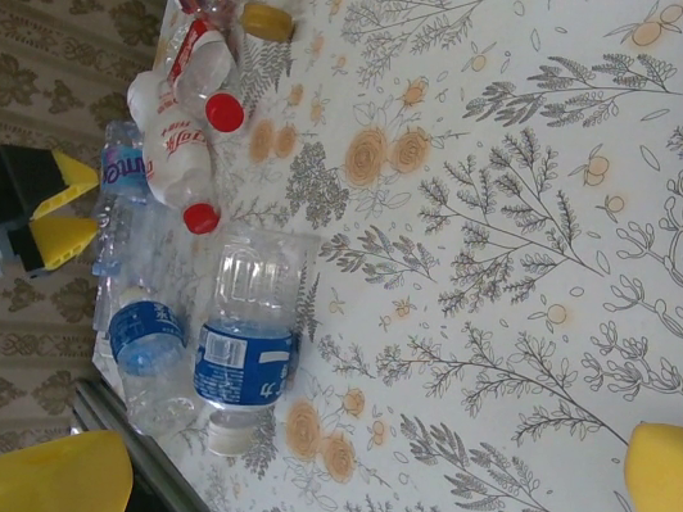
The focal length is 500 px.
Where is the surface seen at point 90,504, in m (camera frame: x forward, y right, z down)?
(0.084, -0.041, 0.041)

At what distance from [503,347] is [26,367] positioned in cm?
73.8

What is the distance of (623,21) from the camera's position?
0.219m

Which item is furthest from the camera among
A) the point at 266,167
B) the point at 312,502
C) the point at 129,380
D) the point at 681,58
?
the point at 129,380

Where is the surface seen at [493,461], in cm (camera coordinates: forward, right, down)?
(23.7, 7.4, 9.9)

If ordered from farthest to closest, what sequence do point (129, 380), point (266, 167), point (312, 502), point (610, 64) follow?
point (129, 380), point (266, 167), point (312, 502), point (610, 64)

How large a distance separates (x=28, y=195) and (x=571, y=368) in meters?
0.404

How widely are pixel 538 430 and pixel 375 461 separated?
10.9cm

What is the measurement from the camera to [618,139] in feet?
0.701

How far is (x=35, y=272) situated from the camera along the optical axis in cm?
49.2

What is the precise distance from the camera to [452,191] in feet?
0.921

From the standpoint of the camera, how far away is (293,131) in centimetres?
41.7

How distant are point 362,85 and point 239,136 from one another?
0.174 meters

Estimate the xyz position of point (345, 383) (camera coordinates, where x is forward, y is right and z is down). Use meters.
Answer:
(0.325, 0.003, 0.082)

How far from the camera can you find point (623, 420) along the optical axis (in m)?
0.195

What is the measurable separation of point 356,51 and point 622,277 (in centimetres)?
25.3

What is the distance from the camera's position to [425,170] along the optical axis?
29.9 centimetres

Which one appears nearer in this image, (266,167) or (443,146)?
(443,146)

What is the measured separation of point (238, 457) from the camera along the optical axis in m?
0.410

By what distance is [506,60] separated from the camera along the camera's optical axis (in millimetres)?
265

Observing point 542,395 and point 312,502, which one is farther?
point 312,502

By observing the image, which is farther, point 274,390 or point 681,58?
point 274,390

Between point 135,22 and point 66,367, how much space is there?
1.738ft
